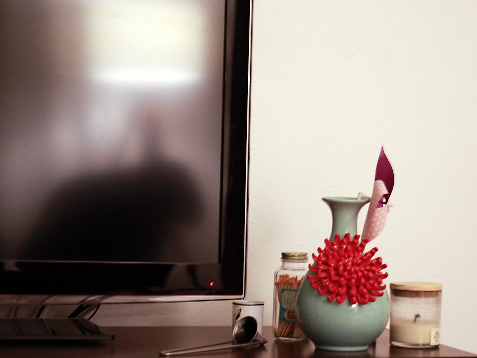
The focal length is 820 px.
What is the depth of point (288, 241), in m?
1.538
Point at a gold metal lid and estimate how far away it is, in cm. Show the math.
Location: (415, 286)
Edges: (390, 285), (441, 286)
Span in pixels = √((441 - 390)² + (286 - 285)²) = 51 px
Actual span ≈ 7.4 cm
Distance from the camera = focal length × actual span / span in pixels = 820 × 7.4 / 51 = 119.0 cm
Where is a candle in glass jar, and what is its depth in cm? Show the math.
Location: (415, 314)
Edges: (415, 347), (416, 282)
Span in pixels = √((416 - 415)² + (347 - 282)²) = 65 px
Actual span ≈ 9.5 cm
Distance from the camera = focal length × actual span / span in pixels = 820 × 9.5 / 65 = 119.8 cm
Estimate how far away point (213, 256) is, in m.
1.317
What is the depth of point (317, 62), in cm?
157.7
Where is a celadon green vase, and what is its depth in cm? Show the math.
Location: (343, 314)
Edges: (339, 350), (342, 197)
Span in pixels = √((342 - 339)² + (350 - 197)²) = 153 px
Actual span ≈ 21.9 cm
Distance from the camera = focal length × actual span / span in pixels = 820 × 21.9 / 153 = 117.4 cm
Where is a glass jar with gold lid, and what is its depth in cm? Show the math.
Location: (288, 295)
Edges: (284, 340), (292, 252)
Span in pixels = √((292 - 284)² + (340 - 252)²) = 88 px
Actual span ≈ 13.8 cm
Distance from the camera = focal length × actual span / span in pixels = 820 × 13.8 / 88 = 128.6 cm
